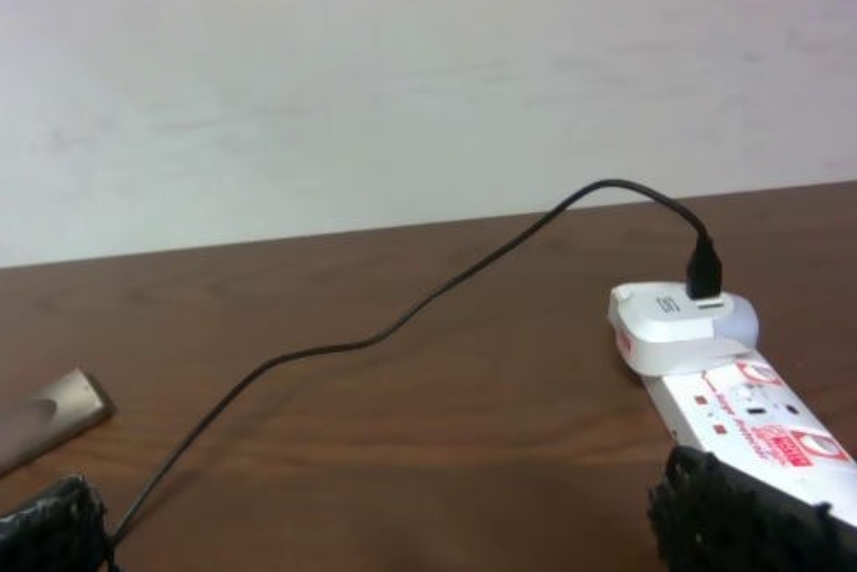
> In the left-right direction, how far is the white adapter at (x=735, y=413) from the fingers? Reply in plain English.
Close to 190 millimeters to the right.
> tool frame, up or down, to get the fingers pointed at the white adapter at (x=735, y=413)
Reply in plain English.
Move down.
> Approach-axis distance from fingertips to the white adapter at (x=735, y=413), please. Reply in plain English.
I'd say 164 millimeters.
